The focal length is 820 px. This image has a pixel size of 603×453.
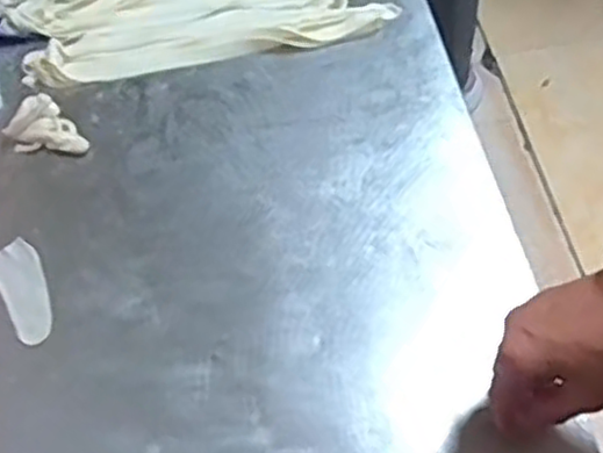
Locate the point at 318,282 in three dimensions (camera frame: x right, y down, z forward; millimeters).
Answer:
(13, 42, 617)

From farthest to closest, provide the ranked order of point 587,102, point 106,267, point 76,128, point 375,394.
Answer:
point 587,102 > point 76,128 > point 106,267 > point 375,394

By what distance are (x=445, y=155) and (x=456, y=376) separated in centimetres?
18.8

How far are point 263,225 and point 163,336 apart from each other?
11.6 centimetres

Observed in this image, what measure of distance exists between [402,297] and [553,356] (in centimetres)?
16.7

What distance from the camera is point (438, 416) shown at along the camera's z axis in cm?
55.9

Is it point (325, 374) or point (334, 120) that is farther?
point (334, 120)

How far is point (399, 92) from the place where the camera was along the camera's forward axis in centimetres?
69.7

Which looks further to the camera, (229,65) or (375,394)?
(229,65)

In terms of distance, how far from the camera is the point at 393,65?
71.1 cm

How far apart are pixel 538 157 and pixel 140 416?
1.261m

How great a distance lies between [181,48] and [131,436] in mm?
346

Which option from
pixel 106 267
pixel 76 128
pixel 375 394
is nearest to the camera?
pixel 375 394

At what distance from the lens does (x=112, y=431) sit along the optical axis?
1.866ft

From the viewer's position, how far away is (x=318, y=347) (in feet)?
1.938

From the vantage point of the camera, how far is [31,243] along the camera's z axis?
65.1 cm

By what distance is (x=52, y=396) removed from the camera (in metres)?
0.585

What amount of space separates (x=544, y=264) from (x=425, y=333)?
3.198 feet

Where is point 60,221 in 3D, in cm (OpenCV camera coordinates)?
(-19.2, -0.4, 65.9)

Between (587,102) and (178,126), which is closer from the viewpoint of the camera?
(178,126)

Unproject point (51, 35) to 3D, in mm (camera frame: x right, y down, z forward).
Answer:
(-231, -176, 758)

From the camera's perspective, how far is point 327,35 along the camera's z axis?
0.726 meters

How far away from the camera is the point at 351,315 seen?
60.1 cm
